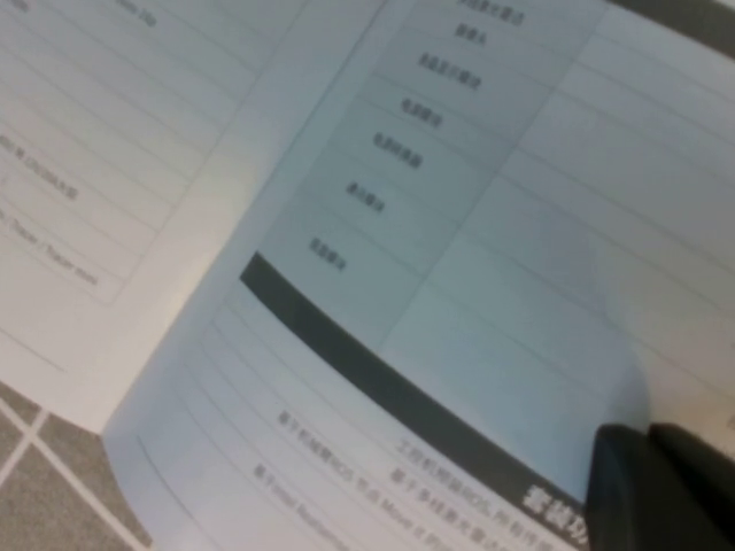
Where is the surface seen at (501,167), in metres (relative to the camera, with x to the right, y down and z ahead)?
(0.029, -0.027, 0.150)

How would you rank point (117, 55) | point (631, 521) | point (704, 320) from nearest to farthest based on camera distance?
point (631, 521)
point (704, 320)
point (117, 55)

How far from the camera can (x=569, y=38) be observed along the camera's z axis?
0.474 ft

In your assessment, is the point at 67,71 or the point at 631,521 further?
the point at 67,71

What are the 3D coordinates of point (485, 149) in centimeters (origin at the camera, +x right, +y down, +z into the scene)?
(2.6, -3.1, 15.2)

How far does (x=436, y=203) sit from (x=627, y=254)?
4.2cm

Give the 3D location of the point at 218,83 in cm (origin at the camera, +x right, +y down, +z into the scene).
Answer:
(-3.7, -5.2, 17.5)

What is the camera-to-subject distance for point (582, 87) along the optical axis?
0.14 m

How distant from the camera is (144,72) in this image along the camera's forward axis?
180 millimetres

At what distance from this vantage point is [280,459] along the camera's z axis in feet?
0.54

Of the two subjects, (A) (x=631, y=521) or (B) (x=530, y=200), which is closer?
(A) (x=631, y=521)

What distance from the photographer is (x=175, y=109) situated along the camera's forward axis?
17.8 centimetres

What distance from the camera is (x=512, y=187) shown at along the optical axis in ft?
0.49

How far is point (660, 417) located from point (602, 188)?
0.04 metres

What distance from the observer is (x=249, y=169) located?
17.5 centimetres

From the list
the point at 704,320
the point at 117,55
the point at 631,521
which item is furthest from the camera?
the point at 117,55

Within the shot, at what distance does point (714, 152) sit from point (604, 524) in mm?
72

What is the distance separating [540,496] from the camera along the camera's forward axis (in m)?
0.14

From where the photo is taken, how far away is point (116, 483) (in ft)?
0.61

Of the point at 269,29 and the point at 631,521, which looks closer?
the point at 631,521

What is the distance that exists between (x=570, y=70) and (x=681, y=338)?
0.190 feet

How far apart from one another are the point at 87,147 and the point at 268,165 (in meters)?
0.05
